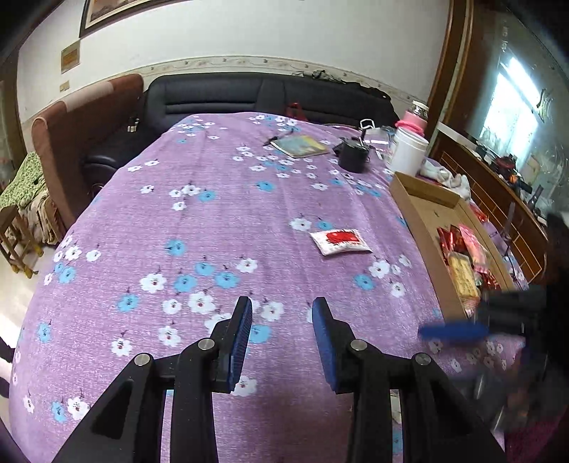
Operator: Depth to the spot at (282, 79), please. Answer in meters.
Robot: 1.135 m.
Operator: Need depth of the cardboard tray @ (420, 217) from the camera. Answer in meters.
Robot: 0.268 m.
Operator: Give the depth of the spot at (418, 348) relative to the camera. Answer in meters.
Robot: 0.176 m.
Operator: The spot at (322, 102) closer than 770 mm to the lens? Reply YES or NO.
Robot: NO.
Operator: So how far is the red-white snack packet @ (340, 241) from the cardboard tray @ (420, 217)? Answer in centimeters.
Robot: 13.9 cm.
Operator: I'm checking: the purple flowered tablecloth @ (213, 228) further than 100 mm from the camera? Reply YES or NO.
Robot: YES.
